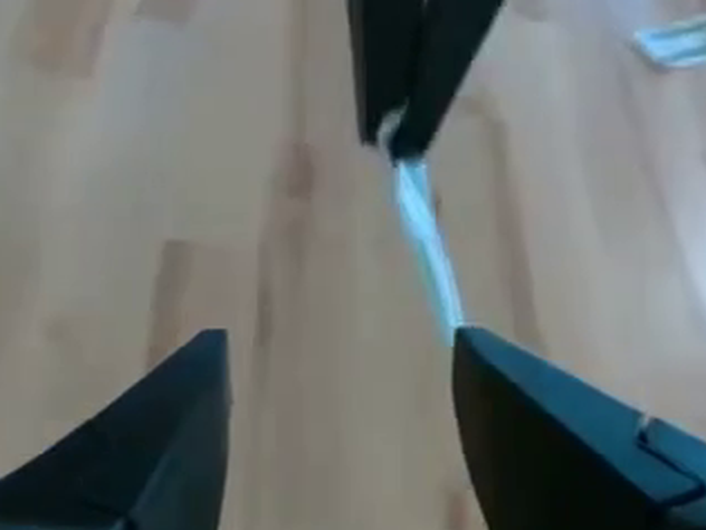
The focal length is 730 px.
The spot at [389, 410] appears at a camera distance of 30.1cm.
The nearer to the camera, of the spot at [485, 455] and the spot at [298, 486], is the spot at [485, 455].
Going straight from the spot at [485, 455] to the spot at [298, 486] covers 18.9cm.
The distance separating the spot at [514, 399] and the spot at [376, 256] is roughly 25.2cm.
